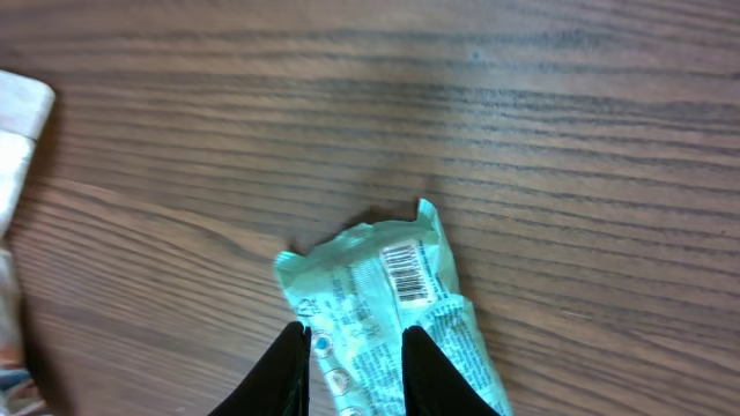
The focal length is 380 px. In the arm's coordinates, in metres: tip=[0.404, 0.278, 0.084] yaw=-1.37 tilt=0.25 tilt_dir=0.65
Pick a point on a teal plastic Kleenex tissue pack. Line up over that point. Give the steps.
Teal plastic Kleenex tissue pack: pixel (371, 287)
Spot straight below the gripper: (384, 255)
Gap right in the image: about -0.005 m
Gap up in the image: about -0.015 m
Image right, in the arm's axes = (cos(yaw), sin(yaw)) = (cos(-1.37), sin(-1.37)) = (0.199, -0.980)
Image up, in the arm's axes = (-sin(yaw), cos(yaw)) = (0.980, 0.199)
Move = gap right * image right + gap up * image up = -0.005 * (0.199, -0.980) + (-0.015) * (0.980, 0.199) = (-0.016, 0.002) m
Goal = tip + move = (0.404, 0.278) + (-0.016, 0.002) = (0.388, 0.280) m
Distance to move = sqrt((-0.016)^2 + 0.002^2) = 0.016 m
Lined up already (within 0.02 m)? 0.016 < 0.02, so yes
